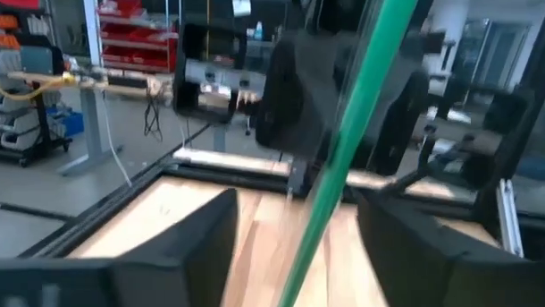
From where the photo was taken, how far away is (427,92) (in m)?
0.135

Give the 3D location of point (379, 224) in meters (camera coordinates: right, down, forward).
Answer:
(0.032, 0.021, 0.087)

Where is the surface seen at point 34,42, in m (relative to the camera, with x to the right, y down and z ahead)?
(-1.864, -0.867, 2.241)

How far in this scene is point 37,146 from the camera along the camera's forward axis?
2726 millimetres

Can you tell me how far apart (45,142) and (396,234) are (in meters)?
3.528

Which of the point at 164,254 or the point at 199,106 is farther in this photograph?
the point at 199,106

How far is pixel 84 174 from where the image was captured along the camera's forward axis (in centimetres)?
248.8

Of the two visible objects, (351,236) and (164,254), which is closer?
(164,254)

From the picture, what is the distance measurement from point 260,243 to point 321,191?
436 mm

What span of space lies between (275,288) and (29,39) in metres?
2.842

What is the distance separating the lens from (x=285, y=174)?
73.5cm

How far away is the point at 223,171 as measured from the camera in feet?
2.380

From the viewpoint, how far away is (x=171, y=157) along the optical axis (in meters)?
0.780

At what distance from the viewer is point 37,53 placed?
224.1cm

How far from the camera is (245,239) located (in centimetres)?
50.8

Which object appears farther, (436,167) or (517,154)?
(517,154)

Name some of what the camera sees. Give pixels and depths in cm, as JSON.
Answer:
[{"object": "utensil", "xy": [342, 141], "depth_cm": 8.4}]

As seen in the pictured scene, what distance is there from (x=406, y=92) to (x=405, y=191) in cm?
62.8
